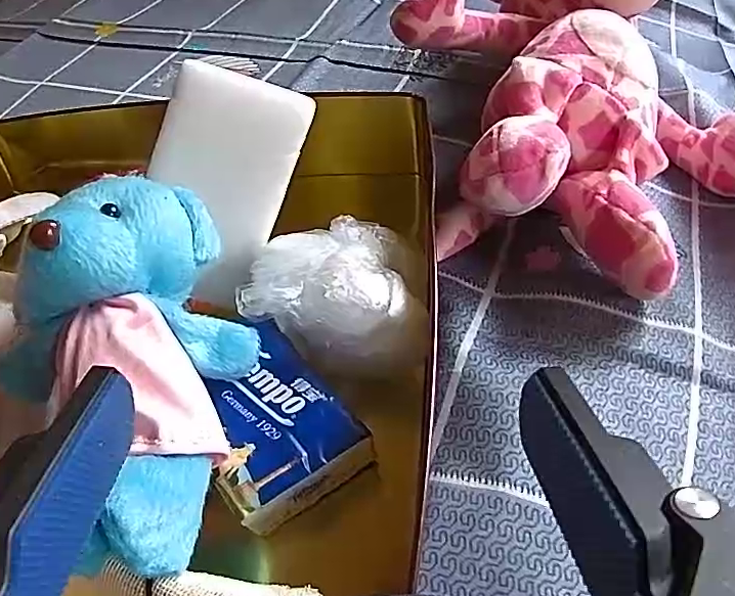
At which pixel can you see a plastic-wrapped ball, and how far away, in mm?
(340,295), 225 mm

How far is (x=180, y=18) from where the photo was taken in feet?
1.760

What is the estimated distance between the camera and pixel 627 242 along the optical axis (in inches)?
9.88

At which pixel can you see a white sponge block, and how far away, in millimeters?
(232,173), 241 millimeters

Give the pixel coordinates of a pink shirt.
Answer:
(125, 308)

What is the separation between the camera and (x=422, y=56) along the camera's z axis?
43.7 centimetres

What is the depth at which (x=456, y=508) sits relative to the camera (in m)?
0.214

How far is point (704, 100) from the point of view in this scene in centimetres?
36.6

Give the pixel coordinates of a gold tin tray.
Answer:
(422, 203)

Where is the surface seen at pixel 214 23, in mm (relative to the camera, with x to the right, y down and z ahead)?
(-139, -248, 521)

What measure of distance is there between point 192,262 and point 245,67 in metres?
0.290

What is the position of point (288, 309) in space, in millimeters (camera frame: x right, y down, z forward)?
(-29, 4, 231)

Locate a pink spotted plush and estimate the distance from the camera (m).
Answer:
(586,111), 0.269 m

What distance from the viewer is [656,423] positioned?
0.235m

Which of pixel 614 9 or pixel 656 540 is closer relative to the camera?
pixel 656 540

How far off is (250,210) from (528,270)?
0.447 ft

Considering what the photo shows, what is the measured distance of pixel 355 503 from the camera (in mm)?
218

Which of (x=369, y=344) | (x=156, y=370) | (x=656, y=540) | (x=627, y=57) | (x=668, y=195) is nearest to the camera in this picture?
(x=656, y=540)

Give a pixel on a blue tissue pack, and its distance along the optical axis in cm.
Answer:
[289, 428], 20.9 cm

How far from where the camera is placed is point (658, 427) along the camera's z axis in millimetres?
234

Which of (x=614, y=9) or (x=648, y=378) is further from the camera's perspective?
(x=614, y=9)

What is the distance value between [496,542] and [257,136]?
17.6 cm

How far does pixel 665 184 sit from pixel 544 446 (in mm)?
283
